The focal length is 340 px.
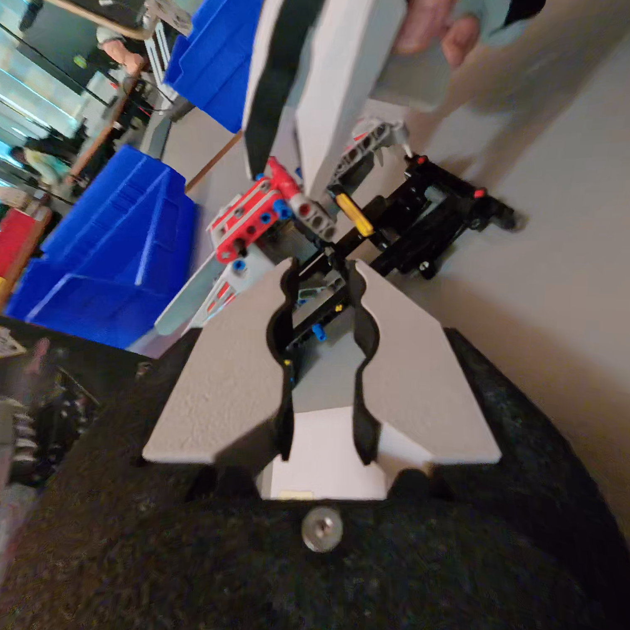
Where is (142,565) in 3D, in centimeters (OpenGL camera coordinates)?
(-2.3, -3.4, -4.9)

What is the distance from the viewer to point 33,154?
3555 mm

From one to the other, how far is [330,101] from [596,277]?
0.123m

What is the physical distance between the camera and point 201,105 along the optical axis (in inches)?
16.89

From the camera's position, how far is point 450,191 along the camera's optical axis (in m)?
0.168

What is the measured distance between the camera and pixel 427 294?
177mm

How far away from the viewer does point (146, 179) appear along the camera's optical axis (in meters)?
0.441

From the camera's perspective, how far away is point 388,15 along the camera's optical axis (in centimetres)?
9.4

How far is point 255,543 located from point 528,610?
3.6cm

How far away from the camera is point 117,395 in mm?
287

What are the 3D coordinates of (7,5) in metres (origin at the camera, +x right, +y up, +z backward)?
(-4.199, 4.280, -4.523)

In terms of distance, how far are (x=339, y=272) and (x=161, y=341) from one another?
265 mm

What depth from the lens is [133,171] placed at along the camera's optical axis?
431mm

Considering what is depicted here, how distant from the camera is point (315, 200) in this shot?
0.124 m

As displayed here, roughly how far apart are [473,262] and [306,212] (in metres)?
0.093

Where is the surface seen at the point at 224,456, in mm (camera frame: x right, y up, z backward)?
(-17, -26, -66)
